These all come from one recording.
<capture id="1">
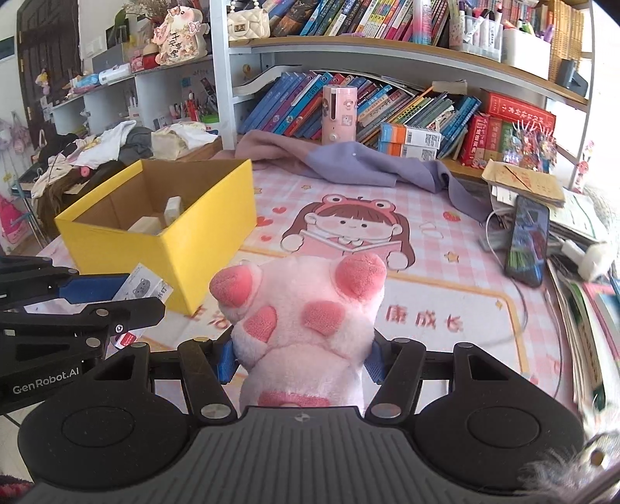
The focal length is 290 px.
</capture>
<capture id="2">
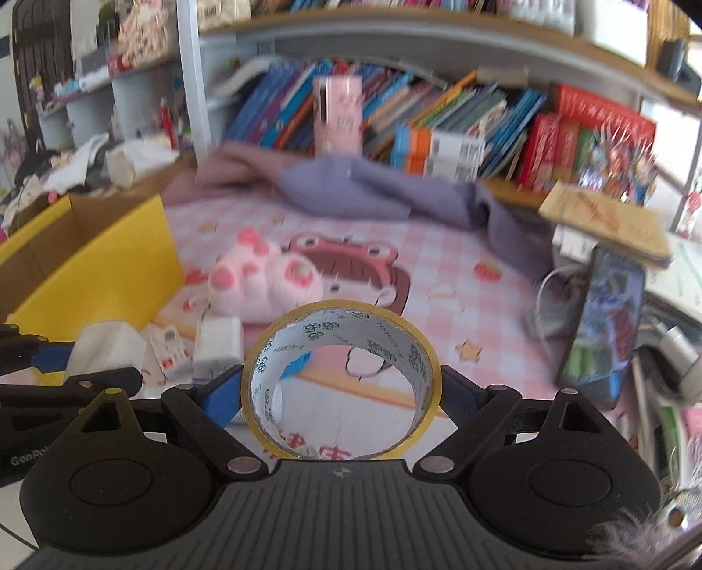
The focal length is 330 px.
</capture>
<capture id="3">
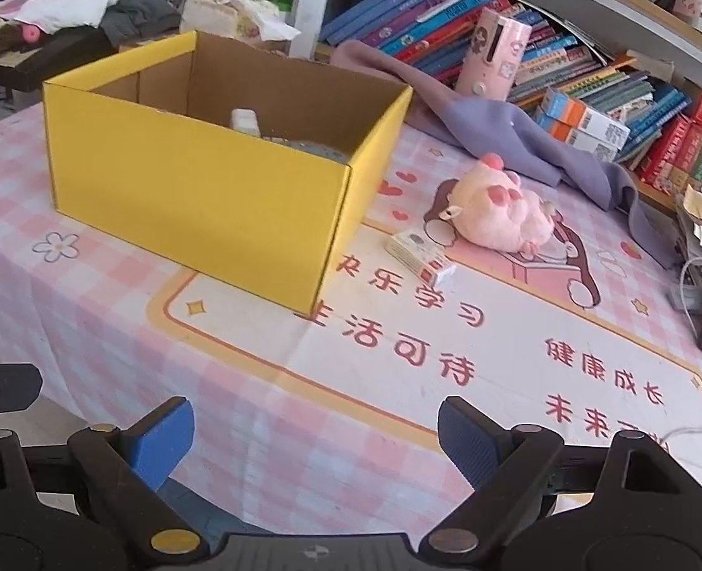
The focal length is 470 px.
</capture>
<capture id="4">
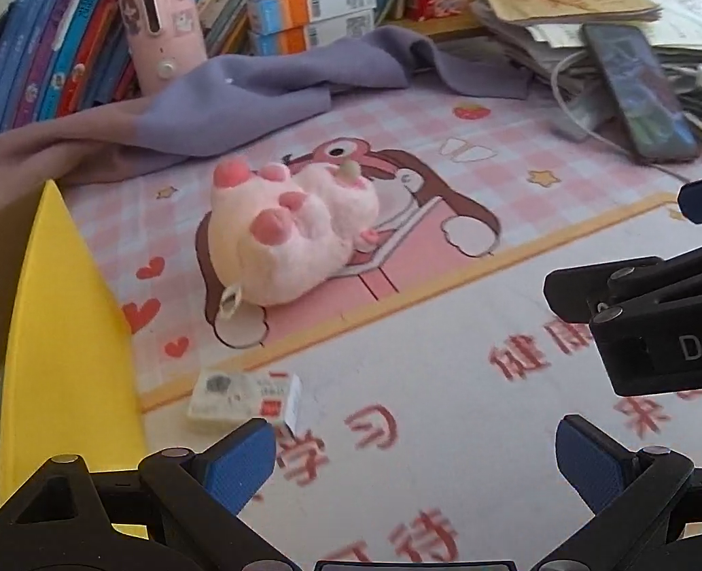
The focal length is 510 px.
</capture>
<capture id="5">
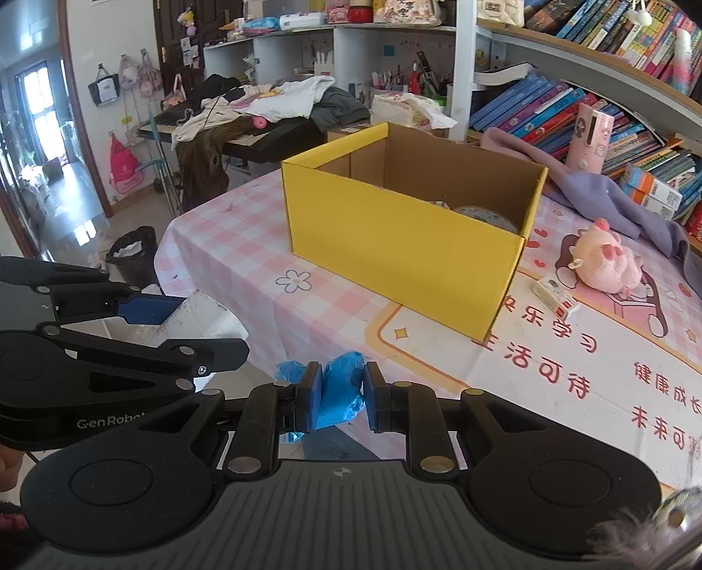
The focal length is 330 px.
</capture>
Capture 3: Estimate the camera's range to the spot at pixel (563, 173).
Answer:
approximately 63.7 cm
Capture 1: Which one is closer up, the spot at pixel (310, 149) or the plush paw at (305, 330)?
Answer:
the plush paw at (305, 330)
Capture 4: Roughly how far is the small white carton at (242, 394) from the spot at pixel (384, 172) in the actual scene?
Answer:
approximately 23.3 cm
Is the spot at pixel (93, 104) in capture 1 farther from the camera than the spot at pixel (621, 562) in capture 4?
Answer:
yes
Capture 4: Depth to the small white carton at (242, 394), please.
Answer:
approximately 24.7 cm
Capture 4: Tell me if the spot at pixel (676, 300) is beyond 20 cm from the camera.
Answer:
no
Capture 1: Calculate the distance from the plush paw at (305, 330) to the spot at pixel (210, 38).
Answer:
approximately 87.6 cm
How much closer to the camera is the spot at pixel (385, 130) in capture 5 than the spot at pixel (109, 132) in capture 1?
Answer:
31.7 cm
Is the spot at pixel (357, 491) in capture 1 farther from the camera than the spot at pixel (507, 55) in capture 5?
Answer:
no
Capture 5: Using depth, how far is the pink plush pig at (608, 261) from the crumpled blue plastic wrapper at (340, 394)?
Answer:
approximately 35.6 cm
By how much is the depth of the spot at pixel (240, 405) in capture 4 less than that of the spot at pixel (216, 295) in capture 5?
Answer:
19.8 cm
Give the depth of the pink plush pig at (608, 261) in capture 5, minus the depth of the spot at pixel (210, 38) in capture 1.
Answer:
-33.5 cm
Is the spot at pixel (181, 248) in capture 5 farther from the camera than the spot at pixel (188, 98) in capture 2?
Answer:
no
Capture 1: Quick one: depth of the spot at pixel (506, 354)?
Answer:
approximately 26.8 cm
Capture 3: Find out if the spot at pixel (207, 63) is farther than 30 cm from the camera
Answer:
yes
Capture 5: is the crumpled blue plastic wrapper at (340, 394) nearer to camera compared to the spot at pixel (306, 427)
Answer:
no
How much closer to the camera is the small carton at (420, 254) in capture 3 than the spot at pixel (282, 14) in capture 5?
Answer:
54.2 cm
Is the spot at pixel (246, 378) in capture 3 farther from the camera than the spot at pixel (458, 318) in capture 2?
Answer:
no
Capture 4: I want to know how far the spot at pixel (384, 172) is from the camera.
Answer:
approximately 40.9 cm
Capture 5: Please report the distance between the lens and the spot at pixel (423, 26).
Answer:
approximately 56.7 cm
